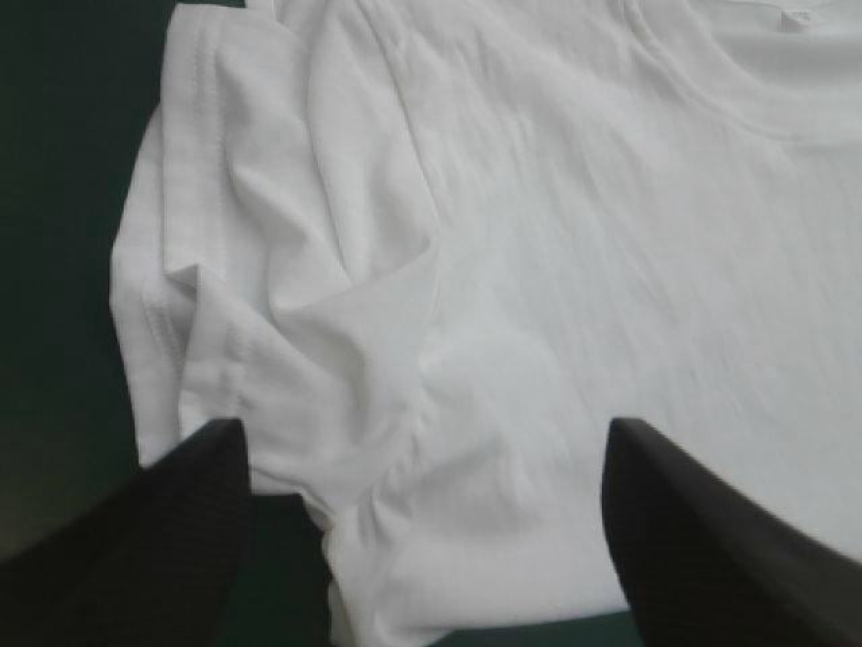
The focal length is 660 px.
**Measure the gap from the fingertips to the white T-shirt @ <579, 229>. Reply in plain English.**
Straight-line range from the fingertips to the white T-shirt @ <579, 229>: 15.5 centimetres.

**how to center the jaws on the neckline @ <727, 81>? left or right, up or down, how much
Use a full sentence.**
For the TCP to aim directly at the neckline @ <727, 81>, the required in-plane correction is 12.4 centimetres right and 5.4 centimetres up.

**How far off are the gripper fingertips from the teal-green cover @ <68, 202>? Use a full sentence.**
The gap between the jaw tips and the teal-green cover @ <68, 202> is about 17.3 centimetres.

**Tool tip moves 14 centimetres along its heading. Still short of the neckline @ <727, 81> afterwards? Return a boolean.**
True

